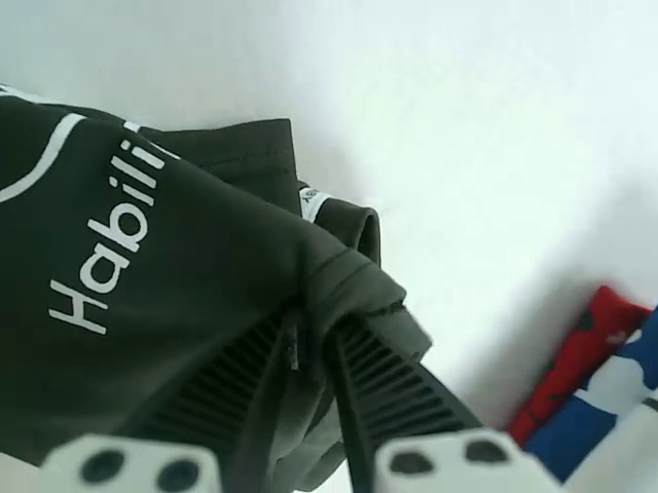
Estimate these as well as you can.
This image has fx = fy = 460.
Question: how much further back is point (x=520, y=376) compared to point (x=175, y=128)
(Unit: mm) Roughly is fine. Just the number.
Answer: 33

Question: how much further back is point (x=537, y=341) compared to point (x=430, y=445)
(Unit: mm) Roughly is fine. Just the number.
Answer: 117

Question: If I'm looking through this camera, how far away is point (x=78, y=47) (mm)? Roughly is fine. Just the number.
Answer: 156

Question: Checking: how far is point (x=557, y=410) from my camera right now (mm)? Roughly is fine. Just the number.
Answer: 181

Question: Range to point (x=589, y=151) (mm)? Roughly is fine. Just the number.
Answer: 172

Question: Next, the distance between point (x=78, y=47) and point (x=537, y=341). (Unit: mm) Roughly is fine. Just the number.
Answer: 204

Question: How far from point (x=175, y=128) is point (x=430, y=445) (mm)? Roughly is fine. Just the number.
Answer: 137

